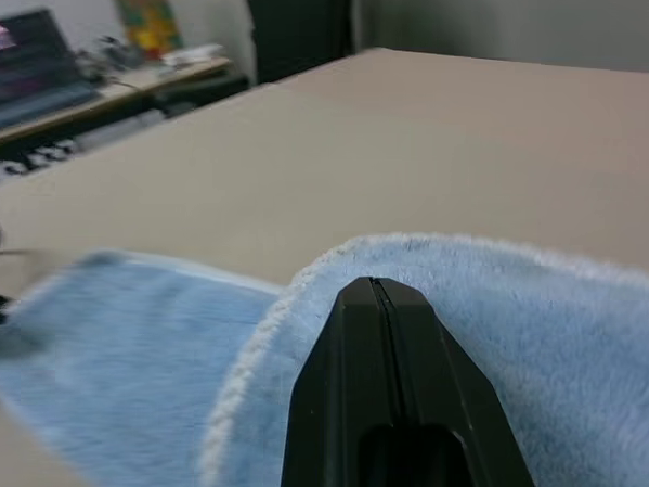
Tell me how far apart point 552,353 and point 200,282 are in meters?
0.209

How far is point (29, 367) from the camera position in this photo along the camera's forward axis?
22.5 centimetres

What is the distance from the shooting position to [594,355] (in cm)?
8.5

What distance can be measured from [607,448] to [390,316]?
4.5cm

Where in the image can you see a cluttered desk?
(117, 79)

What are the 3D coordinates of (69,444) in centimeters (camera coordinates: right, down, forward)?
(-11.0, 8.7, 18.2)

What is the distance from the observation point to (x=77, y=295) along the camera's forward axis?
269mm

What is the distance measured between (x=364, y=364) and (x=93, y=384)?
19.2 cm

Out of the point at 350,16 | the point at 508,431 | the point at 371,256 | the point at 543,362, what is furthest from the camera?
the point at 350,16

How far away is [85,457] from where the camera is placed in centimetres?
17.5

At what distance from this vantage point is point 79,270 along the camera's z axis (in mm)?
293

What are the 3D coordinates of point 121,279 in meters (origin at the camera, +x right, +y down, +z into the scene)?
(-0.130, 0.023, 0.274)

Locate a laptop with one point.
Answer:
[24,59]

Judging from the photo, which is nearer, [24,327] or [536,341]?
[536,341]

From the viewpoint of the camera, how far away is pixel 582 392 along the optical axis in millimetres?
81

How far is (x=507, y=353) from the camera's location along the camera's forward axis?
0.090 meters

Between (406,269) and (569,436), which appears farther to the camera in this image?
(406,269)

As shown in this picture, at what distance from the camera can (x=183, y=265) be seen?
0.274 m

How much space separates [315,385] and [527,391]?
0.047m
